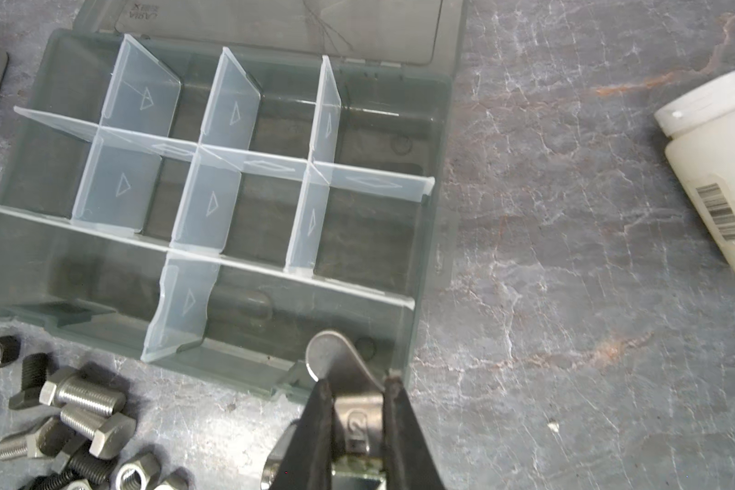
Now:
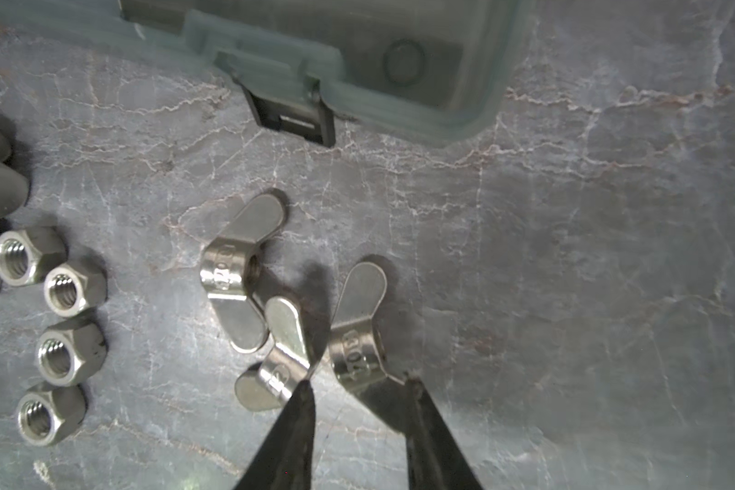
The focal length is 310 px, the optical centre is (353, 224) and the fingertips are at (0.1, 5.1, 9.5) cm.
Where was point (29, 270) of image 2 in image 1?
out of view
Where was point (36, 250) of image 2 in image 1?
[147, 475]
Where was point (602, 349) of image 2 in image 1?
out of view
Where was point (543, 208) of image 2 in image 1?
[445, 423]
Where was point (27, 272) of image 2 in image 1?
out of view
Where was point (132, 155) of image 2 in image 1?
[208, 400]
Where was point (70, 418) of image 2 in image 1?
out of view
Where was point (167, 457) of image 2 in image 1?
out of view
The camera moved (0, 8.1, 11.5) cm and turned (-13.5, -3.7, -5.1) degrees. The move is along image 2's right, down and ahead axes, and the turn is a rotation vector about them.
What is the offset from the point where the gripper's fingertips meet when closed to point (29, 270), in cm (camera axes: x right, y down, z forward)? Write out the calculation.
Match in image 1: out of view, so can't triangulate
Estimated depth ≈ 13.3 cm
Right of the camera = (x − centre x) × depth ÷ focal length = (29 − 353) × 13.3 ÷ 310 = -13.9 cm
Down from the camera = (y − centre y) × depth ÷ focal length = (270 − 224) × 13.3 ÷ 310 = 2.0 cm
Offset = (right, down, depth) − fingertips = (-13.9, 2.0, 13.3) − (0.1, 5.1, 9.5) = (-14.0, -3.1, 3.8) cm
If I closed now, would that point be between the fingertips? no
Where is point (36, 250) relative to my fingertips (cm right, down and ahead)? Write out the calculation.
Match in image 1: (147, 475)
Lens distortion: small
Without the rotation = (147, 475) rotated by (13.5, 3.7, 5.1) degrees = (184, 351)
Disparity in x = 184 − 36 = 148 px
Pixels from centre = 184 − 353 = -169 px
Depth = (focal length × move right − pixels from centre × move ahead) ÷ disparity = (310 × 0 − (-169) × 11.5) ÷ 148 = (0 − (-1943.5)) ÷ 148 = 1943.5 ÷ 148 = 13.1 cm
Right of the camera = (x − centre x) × depth ÷ focal length = (36 − 353) × 13.1 ÷ 310 = -13.4 cm
Down from the camera = (y − centre y) × depth ÷ focal length = (250 − 224) × 13.1 ÷ 310 = 1.1 cm
Offset = (right, down, depth) − fingertips = (-13.4, 1.1, 13.1) − (0.1, 5.1, 9.5) = (-13.5, -4.0, 3.6) cm
If I closed now, would that point be between the fingertips? no
